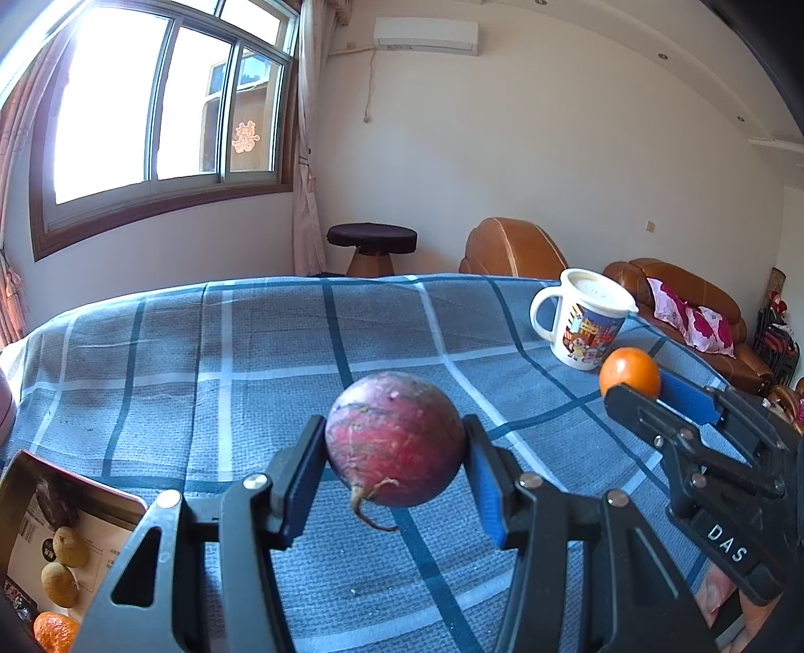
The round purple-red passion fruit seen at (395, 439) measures 4.6 cm across.
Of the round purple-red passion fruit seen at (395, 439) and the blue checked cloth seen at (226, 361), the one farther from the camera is the blue checked cloth.
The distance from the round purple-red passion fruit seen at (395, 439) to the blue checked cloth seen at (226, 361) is 22.1 cm.
